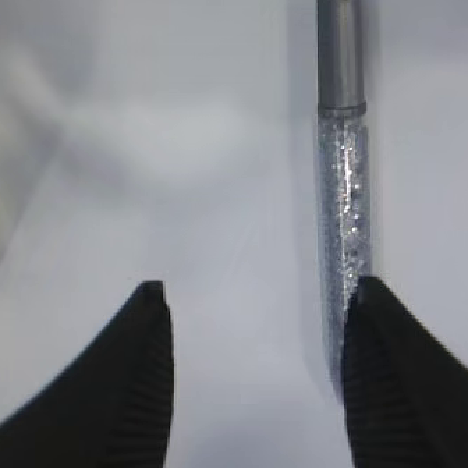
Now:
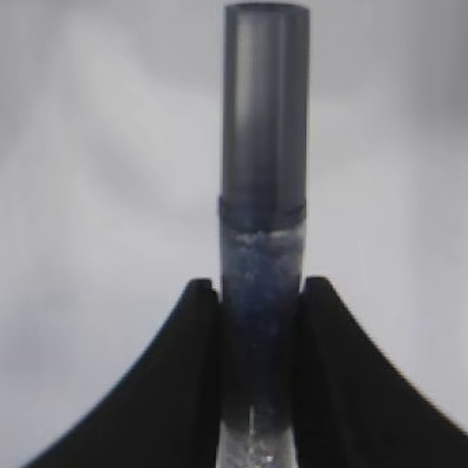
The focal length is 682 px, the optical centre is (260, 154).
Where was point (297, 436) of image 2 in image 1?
on the gripper
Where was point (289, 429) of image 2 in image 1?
moved
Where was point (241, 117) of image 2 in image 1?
moved
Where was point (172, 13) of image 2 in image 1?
out of view
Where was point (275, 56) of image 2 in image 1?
moved
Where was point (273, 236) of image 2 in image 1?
moved
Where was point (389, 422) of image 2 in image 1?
on the gripper
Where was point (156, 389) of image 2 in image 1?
on the gripper
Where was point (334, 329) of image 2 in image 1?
on the gripper
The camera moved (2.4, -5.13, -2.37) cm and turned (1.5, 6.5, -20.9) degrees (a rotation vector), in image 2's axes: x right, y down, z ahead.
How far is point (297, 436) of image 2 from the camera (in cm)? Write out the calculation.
Match in image 1: it moves with the camera, so can't triangulate
Depth: about 11.2 cm
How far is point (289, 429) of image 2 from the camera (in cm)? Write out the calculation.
Match in image 1: it moved, so can't triangulate
Depth: about 11.1 cm
